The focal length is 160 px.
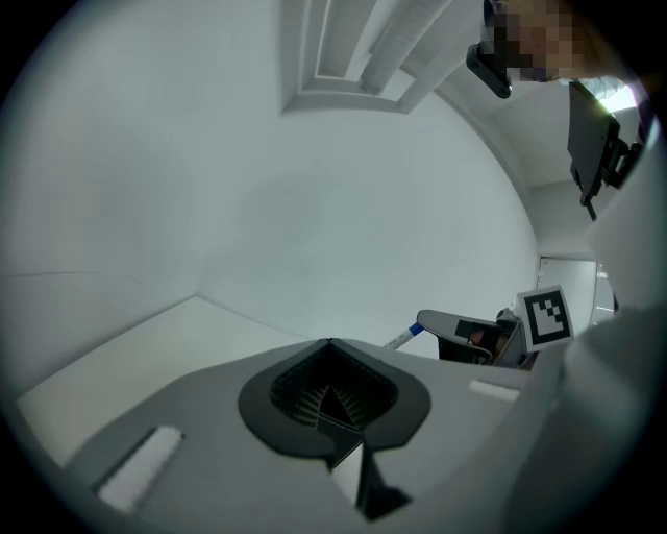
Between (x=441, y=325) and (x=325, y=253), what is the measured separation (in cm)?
46.1

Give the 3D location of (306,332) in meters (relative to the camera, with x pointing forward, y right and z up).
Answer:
(0.590, -0.107, -0.264)

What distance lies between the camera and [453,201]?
2.364 ft

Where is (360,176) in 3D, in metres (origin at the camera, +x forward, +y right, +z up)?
(0.590, 0.107, 0.365)

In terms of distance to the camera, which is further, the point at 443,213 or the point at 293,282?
the point at 443,213

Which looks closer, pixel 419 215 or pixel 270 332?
pixel 270 332

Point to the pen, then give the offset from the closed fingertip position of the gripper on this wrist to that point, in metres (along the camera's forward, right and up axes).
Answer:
(401, 337), offset (0.111, 0.097, -0.058)

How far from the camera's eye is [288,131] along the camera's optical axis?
1.667 ft

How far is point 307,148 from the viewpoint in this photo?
1.751 feet

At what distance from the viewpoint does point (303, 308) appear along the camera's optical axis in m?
0.581

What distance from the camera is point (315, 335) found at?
1.965 feet

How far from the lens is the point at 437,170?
2.238ft

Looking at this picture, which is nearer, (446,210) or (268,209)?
(268,209)

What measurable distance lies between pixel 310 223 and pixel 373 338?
1.844ft

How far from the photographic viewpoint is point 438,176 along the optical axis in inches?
26.99

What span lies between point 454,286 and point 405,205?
0.542 m

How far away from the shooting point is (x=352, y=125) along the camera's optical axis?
0.564 meters

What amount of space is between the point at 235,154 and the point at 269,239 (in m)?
0.339
